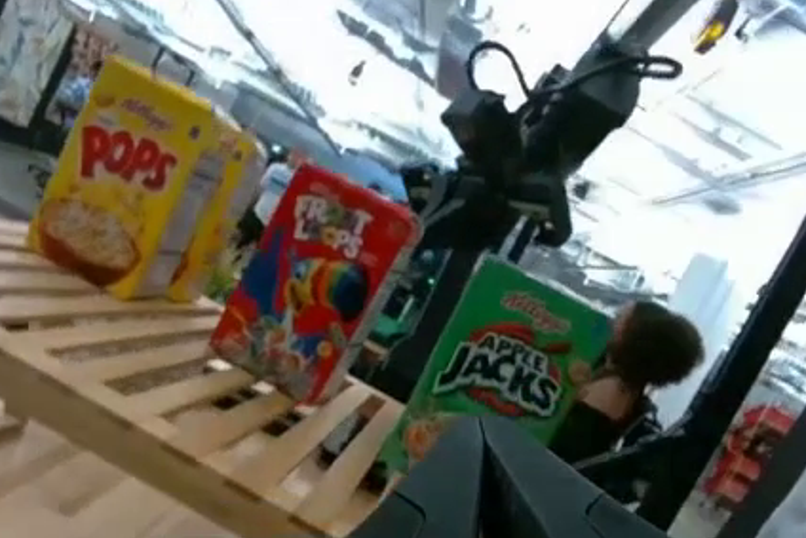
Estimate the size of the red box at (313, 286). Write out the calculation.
Real span: about 12.1 cm
Opposite edges: (264, 379), (366, 189)
Apparent span = sqrt((366 - 264)^2 + (379 - 189)^2) = 216 px
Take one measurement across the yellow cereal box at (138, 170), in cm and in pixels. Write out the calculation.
Real span: about 12.5 cm
Opposite edges: (87, 278), (179, 86)
Apparent span = sqrt((179 - 87)^2 + (278 - 86)^2) = 213 px
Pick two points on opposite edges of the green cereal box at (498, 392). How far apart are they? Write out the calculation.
Real span: about 7.2 cm
Opposite edges: (429, 356), (558, 423)
Apparent span = sqrt((558 - 429)^2 + (423 - 356)^2) = 145 px
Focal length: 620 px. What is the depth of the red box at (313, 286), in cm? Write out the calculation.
Distance = focal length * real span / apparent span = 620 * 12.1 / 216 = 34.7 cm
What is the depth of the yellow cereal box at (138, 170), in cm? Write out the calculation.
Distance = focal length * real span / apparent span = 620 * 12.5 / 213 = 36.4 cm
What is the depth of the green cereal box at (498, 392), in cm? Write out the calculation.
Distance = focal length * real span / apparent span = 620 * 7.2 / 145 = 30.8 cm
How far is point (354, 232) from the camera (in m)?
0.341
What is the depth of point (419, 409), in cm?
31.7
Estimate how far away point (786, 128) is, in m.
3.677
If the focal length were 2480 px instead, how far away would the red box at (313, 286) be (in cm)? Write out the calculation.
Distance = focal length * real span / apparent span = 2480 * 12.1 / 216 = 138.9 cm
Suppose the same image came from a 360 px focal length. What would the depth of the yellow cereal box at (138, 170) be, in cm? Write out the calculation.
Distance = focal length * real span / apparent span = 360 * 12.5 / 213 = 21.1 cm
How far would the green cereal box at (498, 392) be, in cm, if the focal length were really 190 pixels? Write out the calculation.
Distance = focal length * real span / apparent span = 190 * 7.2 / 145 = 9.4 cm
